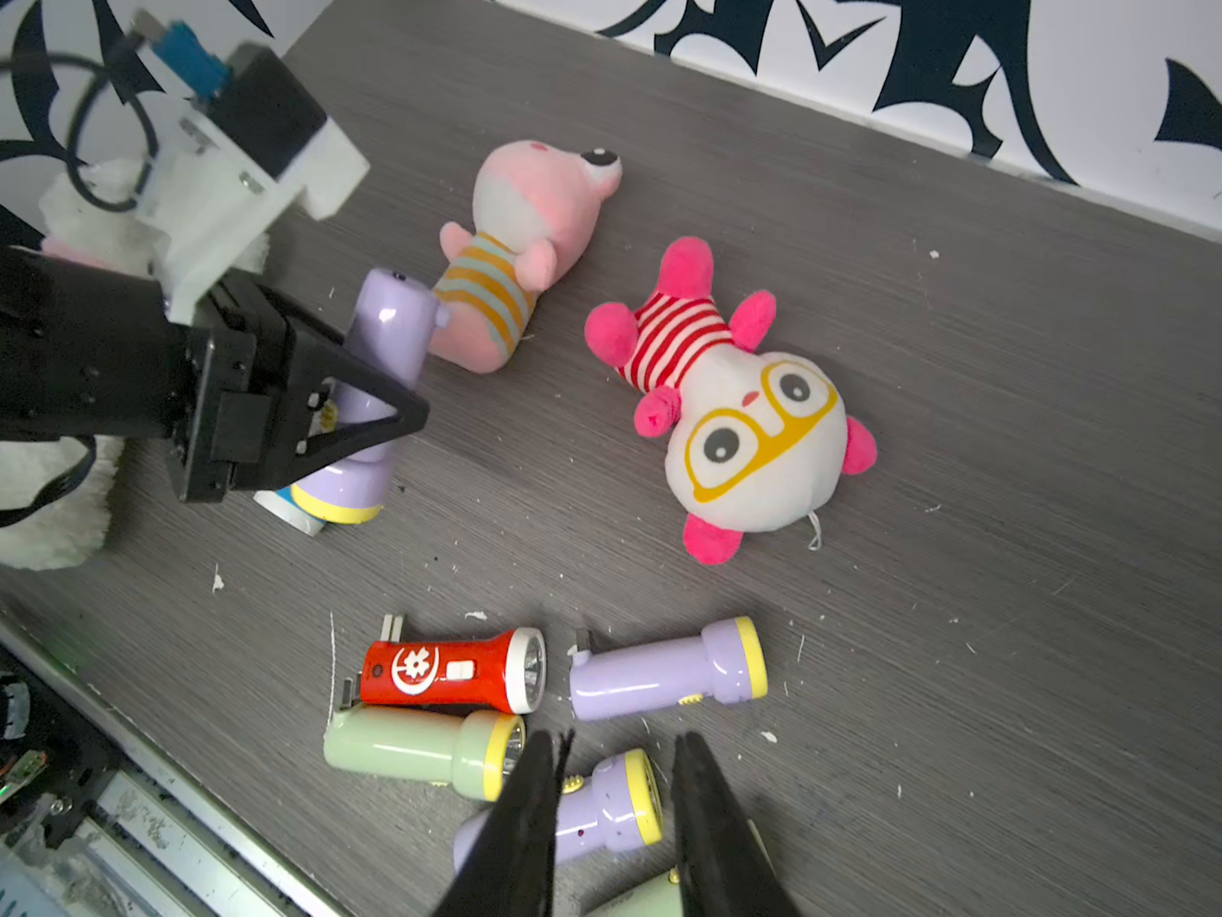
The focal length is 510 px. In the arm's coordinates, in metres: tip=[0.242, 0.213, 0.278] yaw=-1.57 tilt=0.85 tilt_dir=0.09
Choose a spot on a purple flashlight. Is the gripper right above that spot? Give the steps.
Purple flashlight: at (651, 676)
Spot straight below the gripper: (668, 706)
Offset right in the picture ≈ -0.010 m
Offset up in the picture ≈ 0.016 m
Picture right, in the arm's axes = (cos(yaw), sin(yaw)) = (cos(-1.57), sin(-1.57)) = (0.001, -1.000)
Picture up, in the arm's axes = (-sin(yaw), cos(yaw)) = (1.000, 0.001)
Move = offset right * picture right + offset up * picture up = -0.010 * (0.001, -1.000) + 0.016 * (1.000, 0.001) = (0.016, 0.010) m
New position = tip + move = (0.242, 0.213) + (0.016, 0.010) = (0.258, 0.223) m
Distance to move = sqrt(0.016^2 + 0.010^2) = 0.019 m
Lined up (within 0.02 m)? 0.019 < 0.02, so yes
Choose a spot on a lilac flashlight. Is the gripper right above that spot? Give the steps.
Lilac flashlight: at (402, 313)
Spot straight below the gripper: (668, 706)
Offset right in the picture ≈ -0.119 m
Offset up in the picture ≈ 0.165 m
Picture right, in the arm's axes = (cos(yaw), sin(yaw)) = (cos(-1.57), sin(-1.57)) = (0.001, -1.000)
Picture up, in the arm's axes = (-sin(yaw), cos(yaw)) = (1.000, 0.001)
Move = offset right * picture right + offset up * picture up = -0.119 * (0.001, -1.000) + 0.165 * (1.000, 0.001) = (0.165, 0.119) m
New position = tip + move = (0.242, 0.213) + (0.165, 0.119) = (0.407, 0.332) m
Distance to move = sqrt(0.165^2 + 0.119^2) = 0.203 m
Lined up (within 0.02 m)? 0.203 >= 0.02, so no
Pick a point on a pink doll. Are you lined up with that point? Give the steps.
Pink doll: at (768, 441)
Spot straight below the gripper: (668, 706)
Offset right in the picture ≈ 0.064 m
Offset up in the picture ≈ 0.137 m
Picture right, in the arm's axes = (cos(yaw), sin(yaw)) = (cos(-1.57), sin(-1.57)) = (0.001, -1.000)
Picture up, in the arm's axes = (-sin(yaw), cos(yaw)) = (1.000, 0.001)
Move = offset right * picture right + offset up * picture up = 0.064 * (0.001, -1.000) + 0.137 * (1.000, 0.001) = (0.137, -0.064) m
New position = tip + move = (0.242, 0.213) + (0.137, -0.064) = (0.379, 0.149) m
Distance to move = sqrt(0.137^2 + (-0.064)^2) = 0.151 m
Lined up (within 0.02 m)? 0.151 >= 0.02, so no
